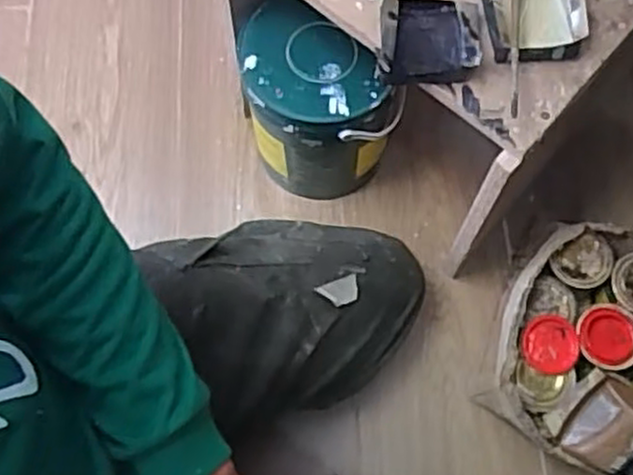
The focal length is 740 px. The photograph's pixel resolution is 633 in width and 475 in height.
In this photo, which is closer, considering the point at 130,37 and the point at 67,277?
the point at 67,277

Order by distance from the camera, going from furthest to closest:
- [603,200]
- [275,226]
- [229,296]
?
[603,200], [275,226], [229,296]

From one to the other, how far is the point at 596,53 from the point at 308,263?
320 millimetres

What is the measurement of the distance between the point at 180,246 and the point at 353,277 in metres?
0.17

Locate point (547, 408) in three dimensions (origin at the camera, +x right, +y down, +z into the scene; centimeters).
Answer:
(23.6, 17.5, 74.7)

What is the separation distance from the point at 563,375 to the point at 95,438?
49.7 cm

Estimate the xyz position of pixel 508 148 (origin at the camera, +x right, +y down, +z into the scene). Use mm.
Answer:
(160, -74, 600)

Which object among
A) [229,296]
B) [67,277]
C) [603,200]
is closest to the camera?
[67,277]

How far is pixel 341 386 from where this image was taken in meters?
0.74

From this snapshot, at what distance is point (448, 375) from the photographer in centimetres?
83.9

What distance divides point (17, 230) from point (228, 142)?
54.2cm

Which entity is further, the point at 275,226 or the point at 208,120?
the point at 208,120

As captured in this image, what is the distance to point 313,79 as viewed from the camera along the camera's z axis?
74.6 centimetres

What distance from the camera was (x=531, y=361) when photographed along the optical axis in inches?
30.10

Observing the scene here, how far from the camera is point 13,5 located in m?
0.98

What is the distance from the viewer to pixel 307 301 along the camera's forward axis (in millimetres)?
679

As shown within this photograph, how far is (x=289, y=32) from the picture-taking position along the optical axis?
30.06 inches

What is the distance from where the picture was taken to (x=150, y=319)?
0.46 meters

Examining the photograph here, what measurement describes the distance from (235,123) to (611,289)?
498 millimetres

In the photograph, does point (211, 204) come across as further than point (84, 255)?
Yes

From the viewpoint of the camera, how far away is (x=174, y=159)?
941 millimetres

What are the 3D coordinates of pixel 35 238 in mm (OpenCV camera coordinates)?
(-155, 0, 419)

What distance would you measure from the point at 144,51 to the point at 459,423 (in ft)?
2.01
